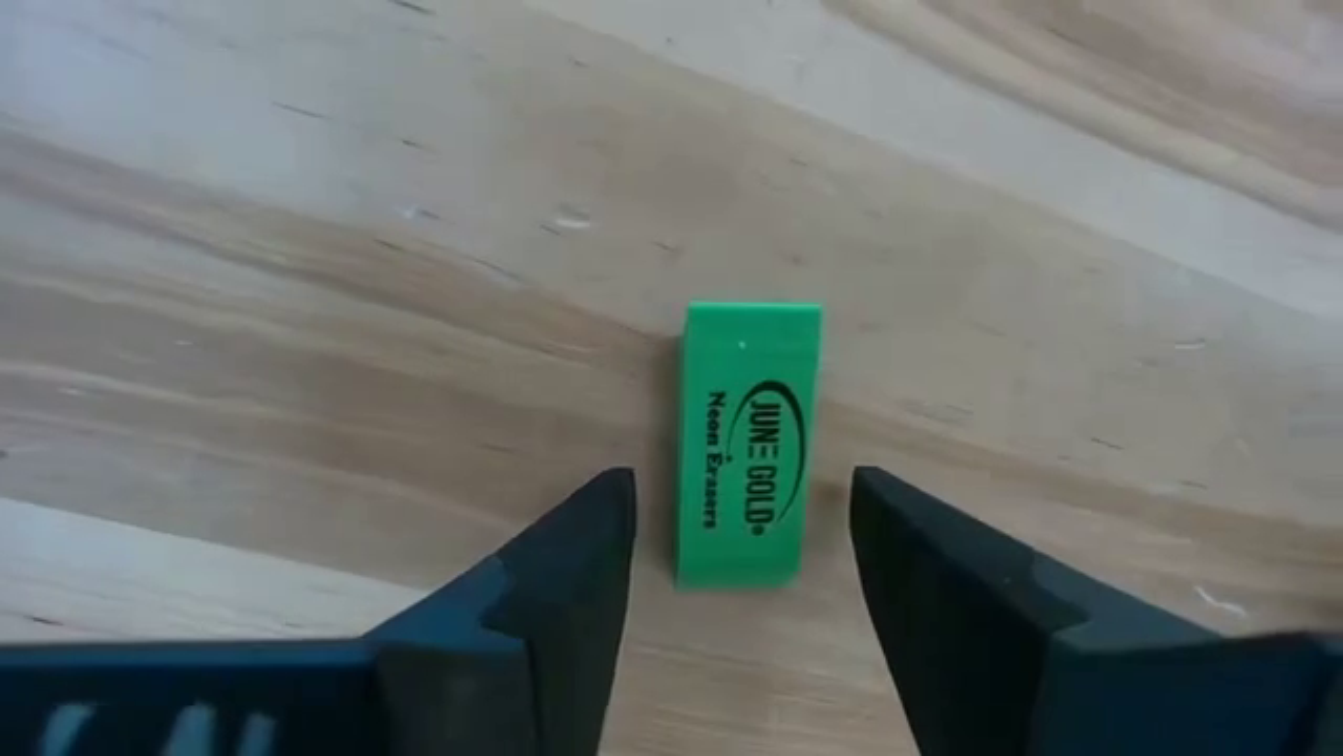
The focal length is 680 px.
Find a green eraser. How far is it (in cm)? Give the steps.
Location: (750, 439)
Edge pixels: (678, 444), (808, 448)
Size in the image = sqrt((808 - 678)^2 + (448 - 444)^2) = 130 px
Actual size ≈ 1.9 cm
Distance from the camera = focal length * actual size / size in the image = 680 * 1.9 / 130 = 9.9 cm
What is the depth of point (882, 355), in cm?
10.7
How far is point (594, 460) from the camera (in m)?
0.106
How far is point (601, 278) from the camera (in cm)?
9.8
